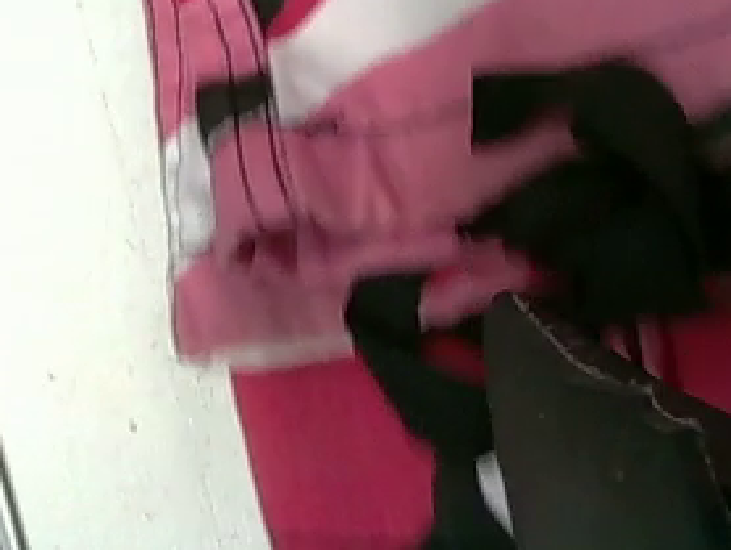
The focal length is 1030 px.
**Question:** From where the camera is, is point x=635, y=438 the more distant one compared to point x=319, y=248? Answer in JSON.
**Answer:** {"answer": false}

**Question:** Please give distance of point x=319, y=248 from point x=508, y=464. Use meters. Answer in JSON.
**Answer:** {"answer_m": 0.070}

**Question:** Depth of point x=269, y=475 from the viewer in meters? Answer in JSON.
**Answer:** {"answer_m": 0.233}

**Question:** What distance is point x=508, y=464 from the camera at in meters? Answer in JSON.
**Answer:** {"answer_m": 0.142}

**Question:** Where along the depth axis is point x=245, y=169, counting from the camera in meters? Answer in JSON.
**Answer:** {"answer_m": 0.201}

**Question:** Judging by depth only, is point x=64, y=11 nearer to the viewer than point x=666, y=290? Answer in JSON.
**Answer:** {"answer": false}

